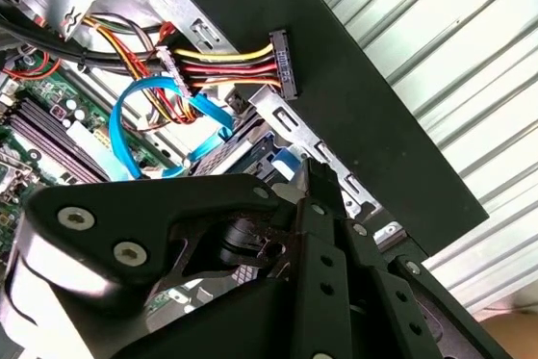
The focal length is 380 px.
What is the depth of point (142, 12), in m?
0.292
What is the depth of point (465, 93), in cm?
32.7
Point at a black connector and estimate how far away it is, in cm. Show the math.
Pixel: (277, 36)
Edges: (277, 31), (290, 99)
Size in pixels = sqrt((290 - 277)**2 + (99 - 31)**2) = 69 px
Real size ~ 2.4 cm
Depth = focal length * real size / size in pixels = 380 * 2.4 / 69 = 13.2 cm
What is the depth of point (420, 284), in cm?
11.3
